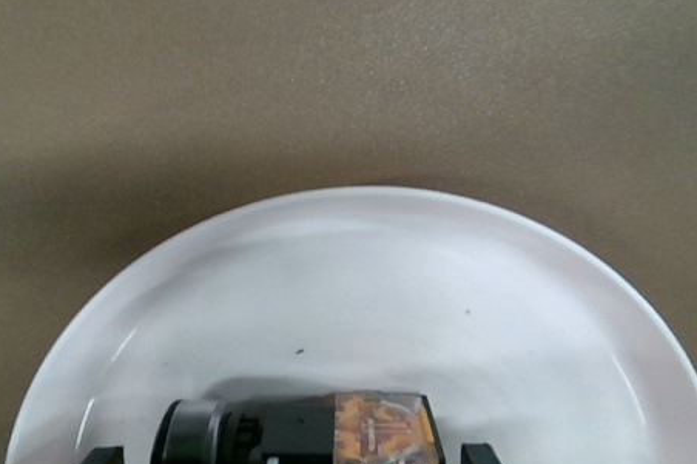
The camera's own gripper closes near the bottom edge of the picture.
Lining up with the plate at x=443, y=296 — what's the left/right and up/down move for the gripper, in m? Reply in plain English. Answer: You'd go 0.040 meters to the right and 0.046 meters up.
